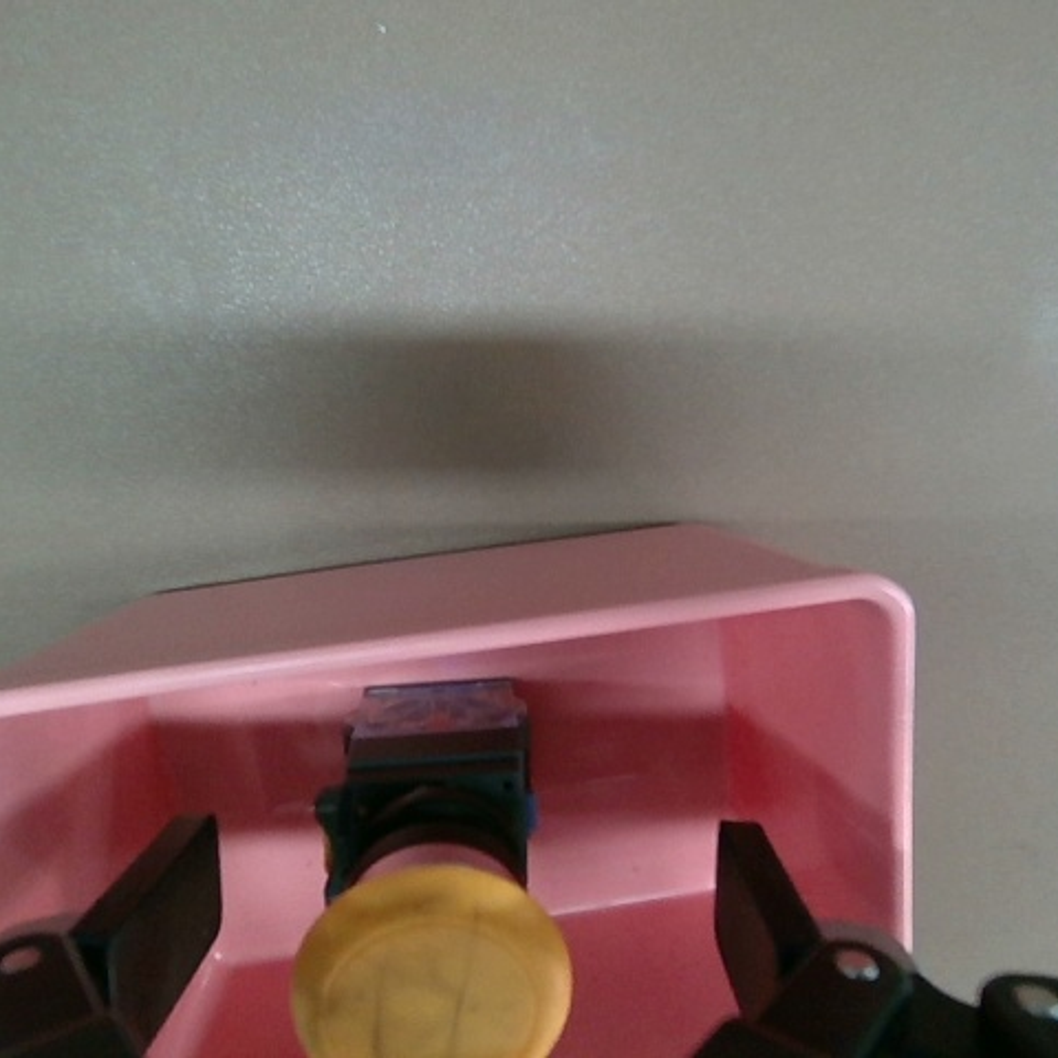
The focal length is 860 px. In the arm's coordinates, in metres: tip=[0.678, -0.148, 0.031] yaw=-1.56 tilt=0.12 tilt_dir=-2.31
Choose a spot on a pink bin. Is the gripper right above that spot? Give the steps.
Pink bin: pixel (373, 638)
Spot straight below the gripper: (471, 770)
Gap right in the image ≈ -0.014 m
Gap up in the image ≈ 0.054 m
Image right, in the arm's axes = (cos(yaw), sin(yaw)) = (cos(-1.56), sin(-1.56)) = (0.011, -1.000)
Image up, in the arm's axes = (-sin(yaw), cos(yaw)) = (1.000, 0.011)
Move = gap right × image right + gap up × image up = -0.014 × (0.011, -1.000) + 0.054 × (1.000, 0.011) = (0.054, 0.015) m
Target = tip + move = (0.678, -0.148) + (0.054, 0.015) = (0.732, -0.133) m
Distance to move = √(0.054² + 0.015²) = 0.056 m
Lined up (within 0.02 m)? 0.056 ≥ 0.02, so no
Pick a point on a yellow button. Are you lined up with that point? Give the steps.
Yellow button: pixel (433, 966)
Spot straight below the gripper: (471, 770)
Gap right in the image ≈ -0.007 m
Gap up in the image ≈ 0.015 m, ignoring height (the point only appears below the landing spot because of the viewpoint)
Image right, in the arm's axes = (cos(yaw), sin(yaw)) = (cos(-1.56), sin(-1.56)) = (0.011, -1.000)
Image up, in the arm's axes = (-sin(yaw), cos(yaw)) = (1.000, 0.011)
Move = gap right × image right + gap up × image up = -0.007 × (0.011, -1.000) + 0.015 × (1.000, 0.011) = (0.015, 0.007) m
Target = tip + move = (0.678, -0.148) + (0.015, 0.007) = (0.693, -0.141) m
Distance to move = √(0.015² + 0.007²) = 0.017 m
Lined up (within 0.02 m)? 0.017 < 0.02, so yes
